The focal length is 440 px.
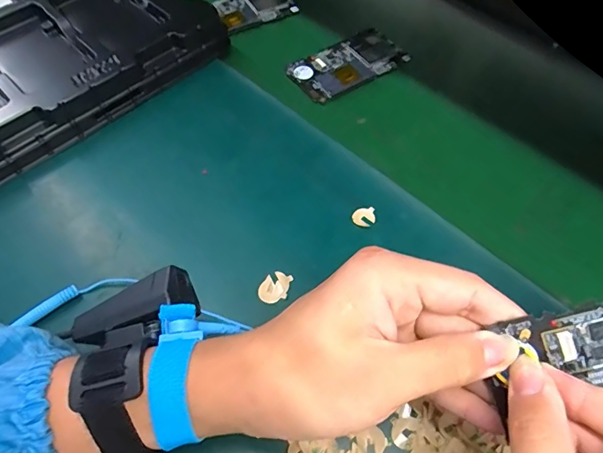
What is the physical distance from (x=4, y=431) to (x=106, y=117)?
28.5 cm

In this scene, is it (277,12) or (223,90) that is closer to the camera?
(223,90)

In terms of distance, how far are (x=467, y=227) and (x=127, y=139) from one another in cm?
30.7

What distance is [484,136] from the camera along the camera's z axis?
1.347 feet

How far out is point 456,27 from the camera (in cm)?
72.7

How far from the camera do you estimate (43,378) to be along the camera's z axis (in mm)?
215

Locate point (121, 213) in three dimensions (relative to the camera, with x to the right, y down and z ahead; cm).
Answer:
(-14.7, -1.1, 35.5)

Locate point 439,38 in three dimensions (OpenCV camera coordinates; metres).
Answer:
(0.239, -0.324, 0.753)

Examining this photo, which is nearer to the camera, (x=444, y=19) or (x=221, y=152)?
(x=221, y=152)

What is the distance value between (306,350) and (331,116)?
0.275 metres

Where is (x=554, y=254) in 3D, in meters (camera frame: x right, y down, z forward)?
(0.196, 0.022, 0.337)

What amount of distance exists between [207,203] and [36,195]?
0.473 feet

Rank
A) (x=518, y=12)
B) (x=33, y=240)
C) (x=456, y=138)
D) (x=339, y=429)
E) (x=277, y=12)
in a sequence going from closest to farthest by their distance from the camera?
(x=339, y=429) → (x=33, y=240) → (x=456, y=138) → (x=277, y=12) → (x=518, y=12)

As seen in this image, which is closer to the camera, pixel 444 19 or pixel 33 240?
pixel 33 240

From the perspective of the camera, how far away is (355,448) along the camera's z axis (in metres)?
0.260

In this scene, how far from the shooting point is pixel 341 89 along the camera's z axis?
0.437 metres

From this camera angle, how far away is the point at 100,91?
389mm

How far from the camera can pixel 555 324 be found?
0.198 metres

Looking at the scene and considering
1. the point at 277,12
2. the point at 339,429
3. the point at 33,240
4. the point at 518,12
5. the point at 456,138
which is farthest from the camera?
the point at 518,12

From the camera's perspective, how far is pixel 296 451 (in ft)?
0.848

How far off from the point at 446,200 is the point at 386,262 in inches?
7.36

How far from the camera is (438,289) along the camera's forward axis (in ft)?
0.648

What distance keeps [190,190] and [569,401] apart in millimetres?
298
